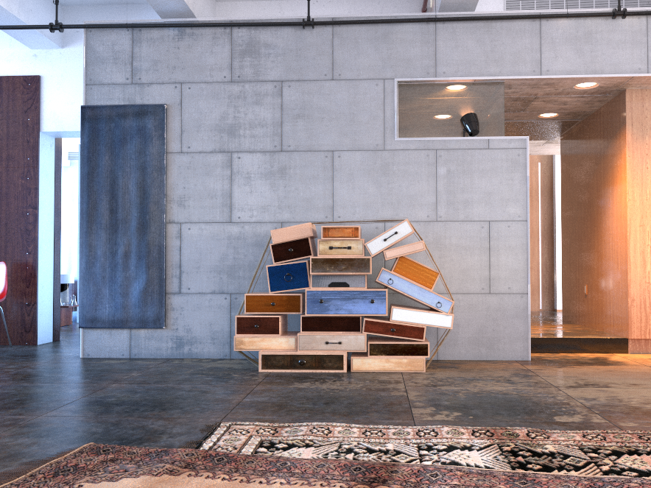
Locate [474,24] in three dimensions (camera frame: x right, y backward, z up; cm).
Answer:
(144, -632, 212)

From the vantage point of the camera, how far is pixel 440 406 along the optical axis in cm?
408

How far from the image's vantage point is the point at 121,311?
21.1 ft

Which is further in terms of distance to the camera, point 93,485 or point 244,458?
point 244,458

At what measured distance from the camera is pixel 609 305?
711 cm

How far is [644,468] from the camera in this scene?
107 inches

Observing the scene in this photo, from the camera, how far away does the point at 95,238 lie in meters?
6.49

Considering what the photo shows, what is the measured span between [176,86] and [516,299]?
12.9ft

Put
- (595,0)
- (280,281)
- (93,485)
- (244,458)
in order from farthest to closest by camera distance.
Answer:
(595,0) > (280,281) > (244,458) > (93,485)

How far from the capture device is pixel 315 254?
19.4 feet

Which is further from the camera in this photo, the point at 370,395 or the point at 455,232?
the point at 455,232

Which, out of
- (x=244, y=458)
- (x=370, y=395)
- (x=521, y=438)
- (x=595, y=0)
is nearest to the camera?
(x=244, y=458)

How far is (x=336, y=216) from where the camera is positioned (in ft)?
20.8

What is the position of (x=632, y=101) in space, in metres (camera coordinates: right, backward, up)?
(3.15, -6.65, 1.46)

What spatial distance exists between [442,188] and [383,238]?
3.61 feet

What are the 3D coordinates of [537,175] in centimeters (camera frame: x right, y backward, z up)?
(362, -1105, 116)

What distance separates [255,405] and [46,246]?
15.8 ft

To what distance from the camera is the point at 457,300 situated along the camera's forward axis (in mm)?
6228

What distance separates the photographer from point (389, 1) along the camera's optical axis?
24.5 ft

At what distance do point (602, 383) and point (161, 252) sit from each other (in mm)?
4133

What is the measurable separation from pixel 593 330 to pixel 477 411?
13.4 ft

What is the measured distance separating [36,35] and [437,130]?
4549mm
